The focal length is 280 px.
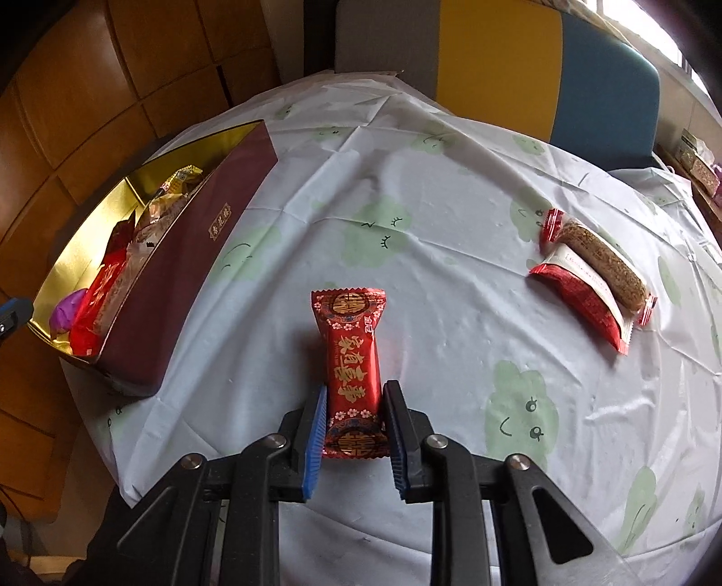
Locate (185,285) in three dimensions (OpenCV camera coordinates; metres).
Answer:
(-0.114, -0.020, 0.162)

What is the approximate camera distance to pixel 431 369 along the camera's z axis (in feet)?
0.434

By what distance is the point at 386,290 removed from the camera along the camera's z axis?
158mm

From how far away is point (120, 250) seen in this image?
0.663 ft

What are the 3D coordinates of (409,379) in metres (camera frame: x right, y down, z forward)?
(0.027, 0.032, 0.131)

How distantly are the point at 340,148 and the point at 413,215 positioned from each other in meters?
0.139

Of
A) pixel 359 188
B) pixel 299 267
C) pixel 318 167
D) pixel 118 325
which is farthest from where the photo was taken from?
pixel 318 167

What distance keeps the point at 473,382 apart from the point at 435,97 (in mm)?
904

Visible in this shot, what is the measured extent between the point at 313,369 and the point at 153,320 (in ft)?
0.338

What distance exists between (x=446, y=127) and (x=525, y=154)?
0.101 meters

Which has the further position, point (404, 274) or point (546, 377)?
point (404, 274)

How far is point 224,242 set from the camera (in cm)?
20.0

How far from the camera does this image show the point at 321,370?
13.7cm

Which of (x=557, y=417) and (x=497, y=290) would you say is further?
(x=497, y=290)

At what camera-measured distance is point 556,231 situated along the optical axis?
0.529 feet

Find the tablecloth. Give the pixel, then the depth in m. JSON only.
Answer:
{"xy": [451, 217], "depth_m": 0.188}

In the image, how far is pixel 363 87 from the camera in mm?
381

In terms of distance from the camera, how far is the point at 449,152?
0.235 m
